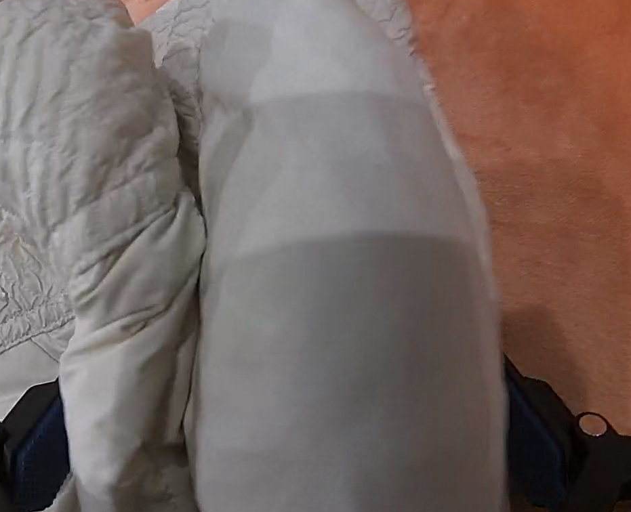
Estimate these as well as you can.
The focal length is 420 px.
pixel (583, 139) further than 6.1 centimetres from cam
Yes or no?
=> Yes.
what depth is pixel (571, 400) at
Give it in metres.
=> About 0.079 metres.
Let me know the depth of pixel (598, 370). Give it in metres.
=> About 0.076 metres.
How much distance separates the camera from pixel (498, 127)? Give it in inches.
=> About 4.2 inches.
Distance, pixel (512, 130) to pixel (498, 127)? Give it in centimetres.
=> About 0.4 centimetres.
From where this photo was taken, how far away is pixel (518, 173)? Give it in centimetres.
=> About 10.0 centimetres.
